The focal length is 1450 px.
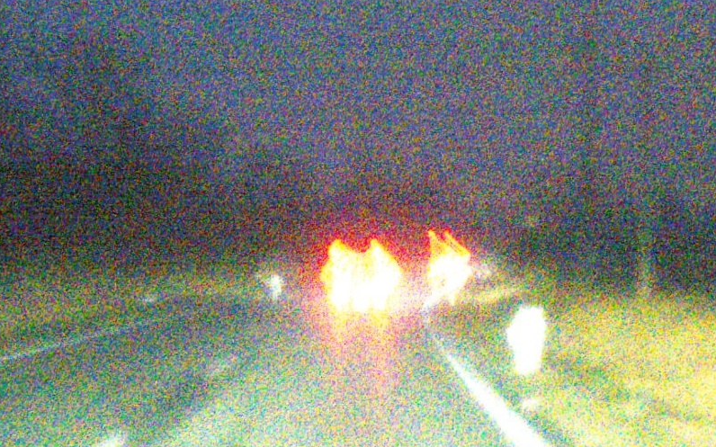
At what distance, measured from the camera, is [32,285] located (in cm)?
4337

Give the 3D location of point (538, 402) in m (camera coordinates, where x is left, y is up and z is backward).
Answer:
(-2.08, -1.96, -16.65)

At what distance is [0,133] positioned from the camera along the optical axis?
154 feet

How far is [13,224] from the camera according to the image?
141 feet

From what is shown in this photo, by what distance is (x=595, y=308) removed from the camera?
3360cm

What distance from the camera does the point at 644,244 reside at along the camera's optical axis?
33.4 m

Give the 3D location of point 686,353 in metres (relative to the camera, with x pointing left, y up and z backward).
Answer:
(-5.15, -1.93, -22.65)

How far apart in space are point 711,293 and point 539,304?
8689 millimetres

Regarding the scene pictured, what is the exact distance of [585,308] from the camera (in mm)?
34944

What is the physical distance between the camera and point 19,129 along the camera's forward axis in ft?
154

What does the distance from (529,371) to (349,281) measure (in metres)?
25.3

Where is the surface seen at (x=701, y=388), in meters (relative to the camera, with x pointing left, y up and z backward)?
(-4.43, -2.03, -18.67)

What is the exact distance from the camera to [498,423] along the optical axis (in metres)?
14.6

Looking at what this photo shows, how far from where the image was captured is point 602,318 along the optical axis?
31502mm

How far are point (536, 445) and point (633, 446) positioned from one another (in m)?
0.84
